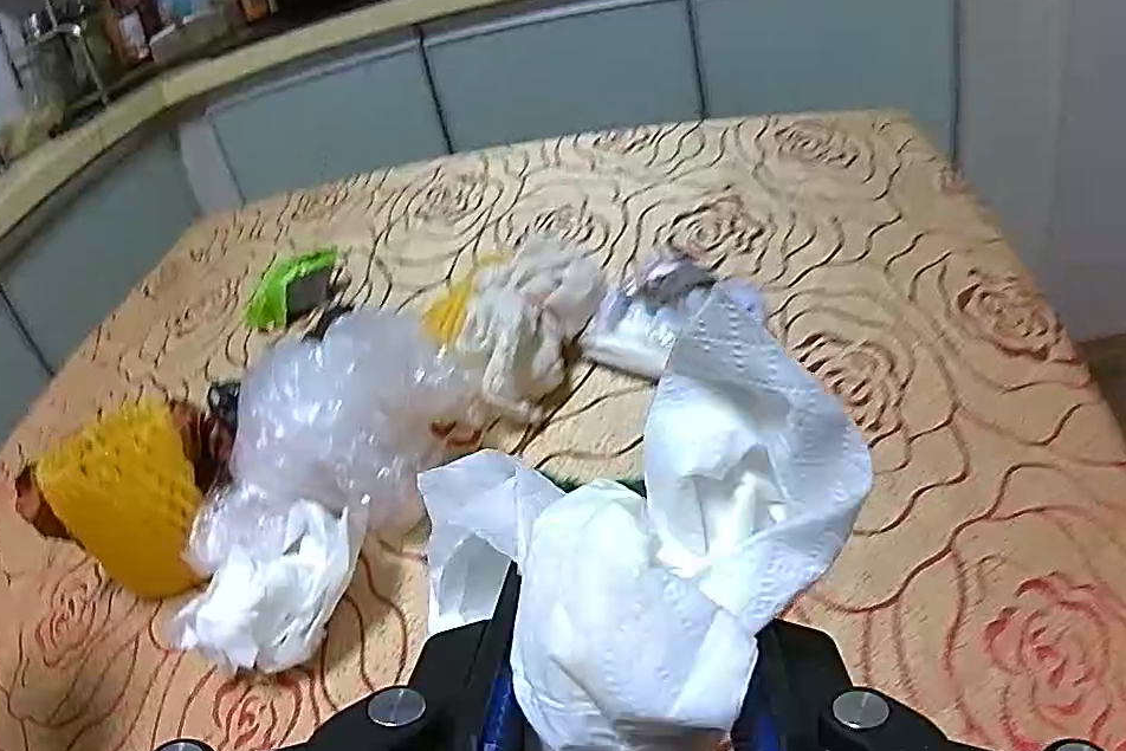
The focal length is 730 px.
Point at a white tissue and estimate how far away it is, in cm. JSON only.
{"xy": [645, 603], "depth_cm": 7.5}
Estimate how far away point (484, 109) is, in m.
0.943
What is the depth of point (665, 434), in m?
0.087
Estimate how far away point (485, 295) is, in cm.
30.4
